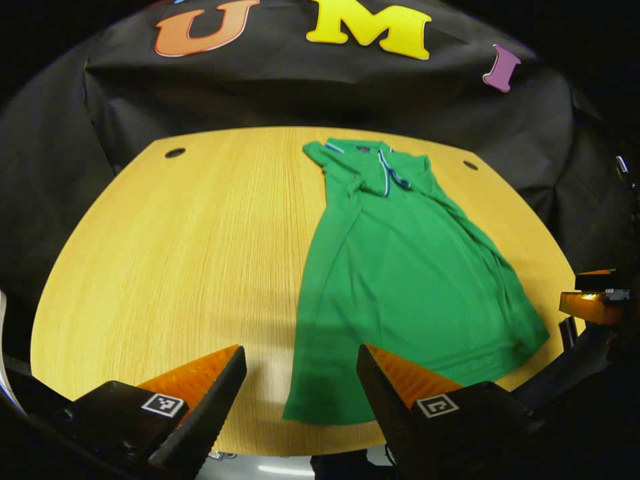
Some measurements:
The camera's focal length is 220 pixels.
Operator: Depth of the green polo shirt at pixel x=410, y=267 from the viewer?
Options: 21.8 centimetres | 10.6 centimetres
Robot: 21.8 centimetres
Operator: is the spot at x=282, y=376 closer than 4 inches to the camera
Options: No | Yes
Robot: No
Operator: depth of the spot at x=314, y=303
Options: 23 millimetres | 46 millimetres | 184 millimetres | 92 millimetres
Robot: 184 millimetres
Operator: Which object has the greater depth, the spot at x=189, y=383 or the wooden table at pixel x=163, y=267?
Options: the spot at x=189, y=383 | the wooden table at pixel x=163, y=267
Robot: the wooden table at pixel x=163, y=267
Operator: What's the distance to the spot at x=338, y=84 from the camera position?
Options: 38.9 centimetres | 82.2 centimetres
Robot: 38.9 centimetres
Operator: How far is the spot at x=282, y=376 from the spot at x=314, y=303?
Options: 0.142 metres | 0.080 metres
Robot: 0.080 metres
